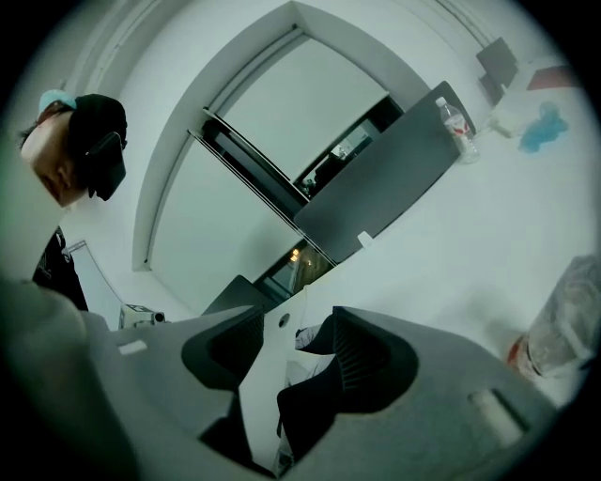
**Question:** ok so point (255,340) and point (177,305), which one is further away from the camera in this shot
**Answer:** point (177,305)

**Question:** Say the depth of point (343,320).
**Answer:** 0.072 metres

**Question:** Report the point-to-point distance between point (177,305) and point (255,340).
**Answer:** 1.426 metres

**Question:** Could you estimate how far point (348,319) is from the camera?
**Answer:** 0.067 metres

